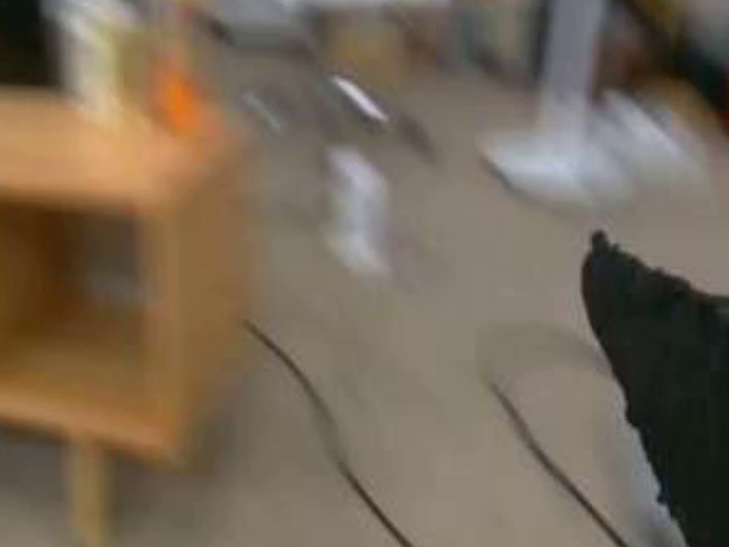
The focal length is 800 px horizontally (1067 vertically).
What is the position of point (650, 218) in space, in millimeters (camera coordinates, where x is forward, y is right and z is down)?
(2033, 648, -96)

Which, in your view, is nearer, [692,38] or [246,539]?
[246,539]

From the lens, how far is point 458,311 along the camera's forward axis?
1.586 meters

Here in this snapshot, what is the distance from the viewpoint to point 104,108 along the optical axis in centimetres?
99.4

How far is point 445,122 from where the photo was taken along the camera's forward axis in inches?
103.21

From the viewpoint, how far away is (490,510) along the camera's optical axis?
1127 mm

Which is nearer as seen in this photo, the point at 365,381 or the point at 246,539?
the point at 246,539

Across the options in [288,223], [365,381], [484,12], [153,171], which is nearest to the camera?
[153,171]

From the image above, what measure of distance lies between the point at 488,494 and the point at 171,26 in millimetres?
641

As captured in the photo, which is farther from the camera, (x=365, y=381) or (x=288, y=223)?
(x=288, y=223)

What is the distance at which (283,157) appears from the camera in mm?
2284

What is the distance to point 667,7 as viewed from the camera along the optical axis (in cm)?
276.0

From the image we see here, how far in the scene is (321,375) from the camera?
1.363 metres

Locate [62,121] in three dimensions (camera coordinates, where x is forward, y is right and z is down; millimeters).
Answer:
(1006, -402, -154)

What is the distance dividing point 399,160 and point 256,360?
102.5cm

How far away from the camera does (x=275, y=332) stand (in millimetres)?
1474

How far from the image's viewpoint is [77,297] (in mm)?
1154

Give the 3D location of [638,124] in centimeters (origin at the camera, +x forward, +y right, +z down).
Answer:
(233.5, 71.6, -30.2)

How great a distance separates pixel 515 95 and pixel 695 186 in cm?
80.3

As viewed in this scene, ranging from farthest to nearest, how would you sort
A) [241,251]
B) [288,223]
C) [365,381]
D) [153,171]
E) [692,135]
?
[692,135] > [288,223] > [365,381] > [241,251] > [153,171]

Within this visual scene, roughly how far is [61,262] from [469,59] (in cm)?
236.8

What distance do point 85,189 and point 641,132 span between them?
179.6 cm

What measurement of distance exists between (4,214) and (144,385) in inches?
9.83
